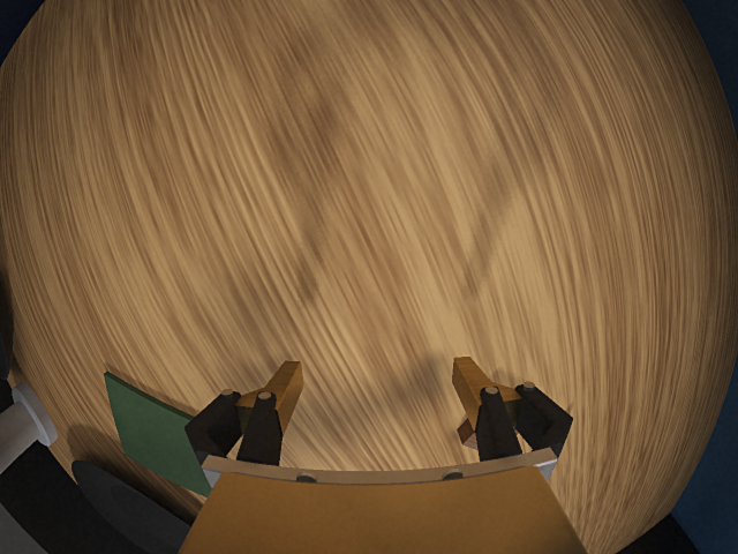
> Would the surface at x=374, y=126 be more than 0.2 m from the camera in this shot?
Options: Yes | No
No
> The tile at x=155, y=435 nearer to the lens than the surface at x=465, y=151?
Options: Yes | No
No
> Estimate, in the real 3D scene, the distance from the surface at x=517, y=240 to the tile at x=155, y=435.
Options: 0.27 m | 0.07 m | 0.14 m | 0.54 m
0.27 m
